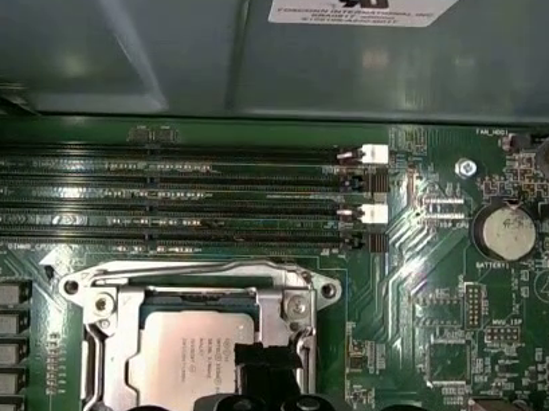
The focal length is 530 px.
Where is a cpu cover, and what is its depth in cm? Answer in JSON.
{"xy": [195, 296], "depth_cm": 19.1}
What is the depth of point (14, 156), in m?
0.194
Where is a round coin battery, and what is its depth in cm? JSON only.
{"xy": [501, 229], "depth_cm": 19.4}
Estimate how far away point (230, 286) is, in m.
0.193
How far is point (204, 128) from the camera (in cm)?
19.9
